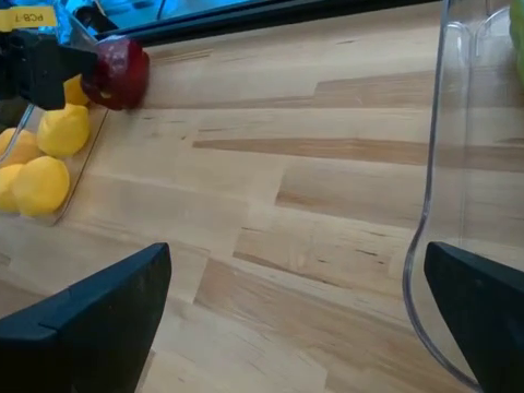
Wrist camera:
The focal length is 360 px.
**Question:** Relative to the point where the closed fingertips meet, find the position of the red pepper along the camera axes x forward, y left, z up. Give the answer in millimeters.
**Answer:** (273, 182, 137)

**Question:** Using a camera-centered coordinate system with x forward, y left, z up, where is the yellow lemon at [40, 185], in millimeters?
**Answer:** (392, 258, 13)

